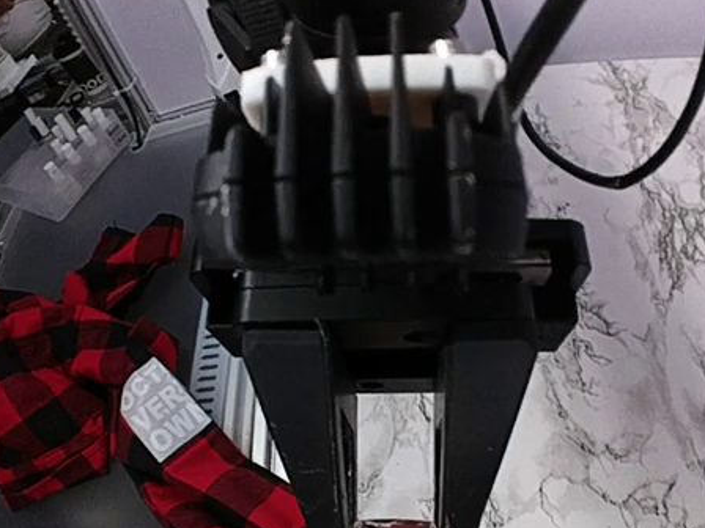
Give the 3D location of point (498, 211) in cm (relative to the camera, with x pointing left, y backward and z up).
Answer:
(-1.3, -4.9, 0.5)

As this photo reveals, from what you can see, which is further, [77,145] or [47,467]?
[77,145]

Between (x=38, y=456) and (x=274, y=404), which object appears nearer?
(x=274, y=404)

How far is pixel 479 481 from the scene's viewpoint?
112 millimetres

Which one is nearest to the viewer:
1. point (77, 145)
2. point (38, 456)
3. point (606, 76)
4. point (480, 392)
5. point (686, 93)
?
point (480, 392)

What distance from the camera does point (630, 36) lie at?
0.65 meters

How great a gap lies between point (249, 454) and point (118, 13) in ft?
1.92

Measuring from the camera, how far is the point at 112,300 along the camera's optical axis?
0.51 meters

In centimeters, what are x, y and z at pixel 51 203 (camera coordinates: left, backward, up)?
(41.3, -66.5, 8.8)

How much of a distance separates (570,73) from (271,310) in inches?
24.67

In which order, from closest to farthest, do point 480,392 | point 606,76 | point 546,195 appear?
point 480,392, point 546,195, point 606,76

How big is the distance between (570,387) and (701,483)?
4.93 inches

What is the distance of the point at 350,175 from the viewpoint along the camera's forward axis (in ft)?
0.17

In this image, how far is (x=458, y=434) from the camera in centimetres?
11.4

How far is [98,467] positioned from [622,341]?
1.487ft

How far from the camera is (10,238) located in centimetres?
69.4

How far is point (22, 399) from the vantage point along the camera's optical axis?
1.331 feet

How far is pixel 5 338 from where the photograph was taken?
1.414ft

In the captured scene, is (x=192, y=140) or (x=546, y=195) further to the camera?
(x=192, y=140)

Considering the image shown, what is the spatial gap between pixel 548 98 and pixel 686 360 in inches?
14.03

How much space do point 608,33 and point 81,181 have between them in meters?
0.76

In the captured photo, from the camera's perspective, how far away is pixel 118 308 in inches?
20.47

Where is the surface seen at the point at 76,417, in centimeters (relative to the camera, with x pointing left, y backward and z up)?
(24.6, -42.5, -13.1)
